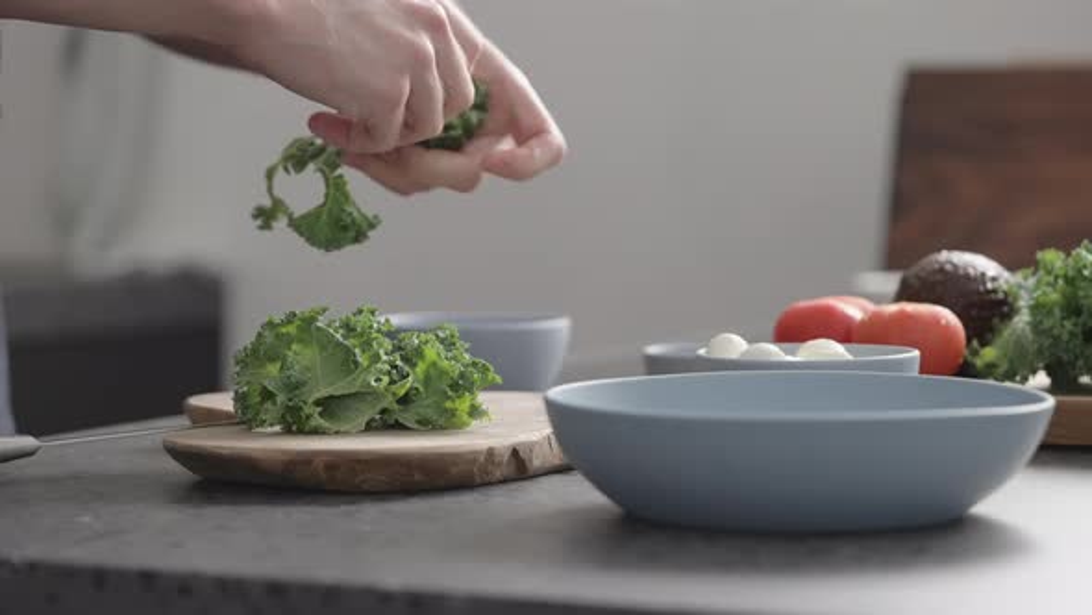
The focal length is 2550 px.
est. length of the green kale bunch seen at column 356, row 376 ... 0.14 metres
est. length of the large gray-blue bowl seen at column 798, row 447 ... 0.21 metres
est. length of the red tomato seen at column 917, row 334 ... 0.07 metres
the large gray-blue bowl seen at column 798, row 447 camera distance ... 1.13 metres
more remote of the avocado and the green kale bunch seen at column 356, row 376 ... the avocado
